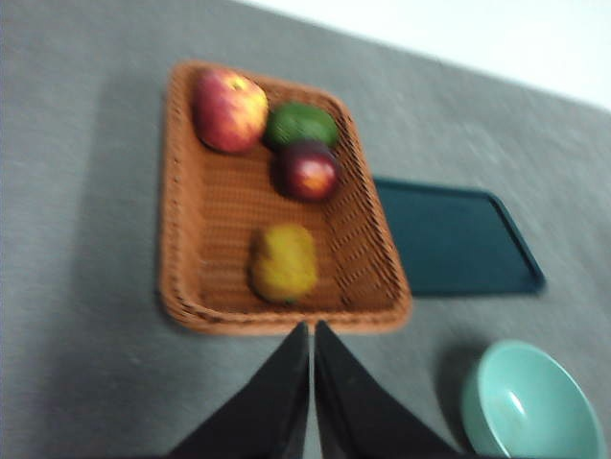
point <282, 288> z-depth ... 341 mm
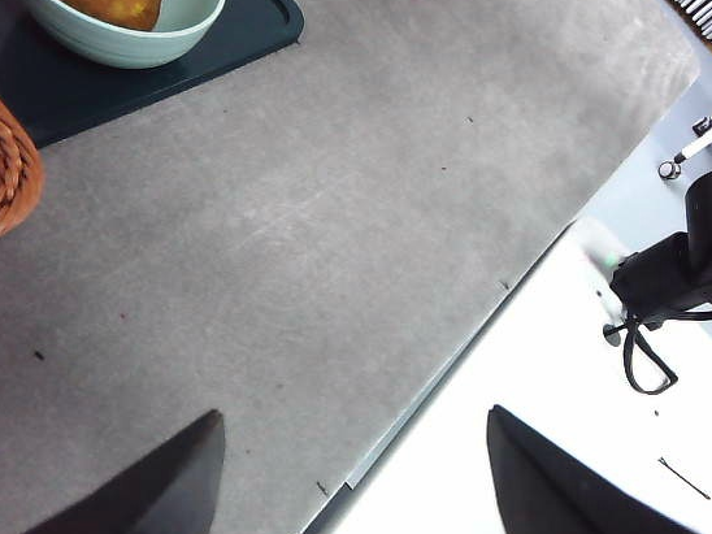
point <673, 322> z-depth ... 542 mm
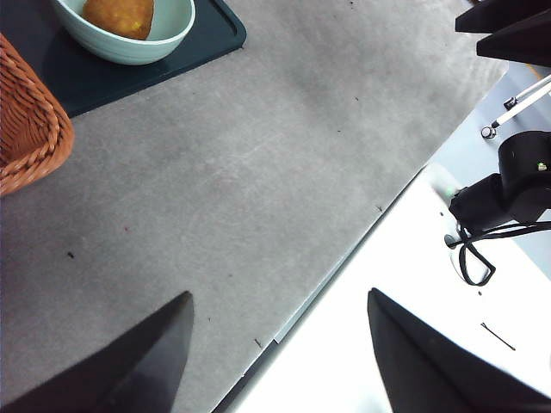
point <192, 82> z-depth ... 404 mm
